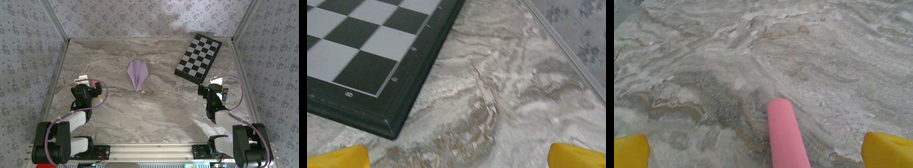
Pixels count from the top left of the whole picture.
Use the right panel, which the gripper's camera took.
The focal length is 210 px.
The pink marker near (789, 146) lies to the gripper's right.
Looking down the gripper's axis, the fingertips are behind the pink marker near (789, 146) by 4.3 centimetres.
